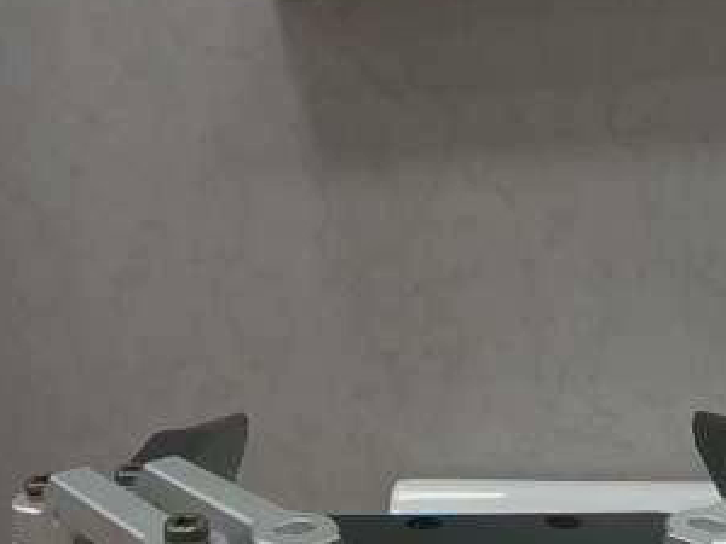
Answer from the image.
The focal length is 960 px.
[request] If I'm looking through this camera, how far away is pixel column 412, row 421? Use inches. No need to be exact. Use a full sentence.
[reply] Seen from the camera, pixel column 412, row 421 lies at a depth of 28 in.
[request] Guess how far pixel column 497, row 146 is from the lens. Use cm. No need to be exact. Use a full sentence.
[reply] The camera is separated from pixel column 497, row 146 by 66 cm.
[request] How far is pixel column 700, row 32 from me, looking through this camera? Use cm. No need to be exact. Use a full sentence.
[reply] From the lens, pixel column 700, row 32 is about 61 cm away.
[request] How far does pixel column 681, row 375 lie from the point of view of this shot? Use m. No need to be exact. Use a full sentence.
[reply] Seen from the camera, pixel column 681, row 375 lies at a depth of 0.66 m.
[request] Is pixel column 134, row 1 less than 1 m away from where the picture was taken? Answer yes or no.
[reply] Yes.
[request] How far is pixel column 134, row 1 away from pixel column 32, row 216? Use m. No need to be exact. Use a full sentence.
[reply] The Euclidean distance from pixel column 134, row 1 to pixel column 32, row 216 measures 0.19 m.
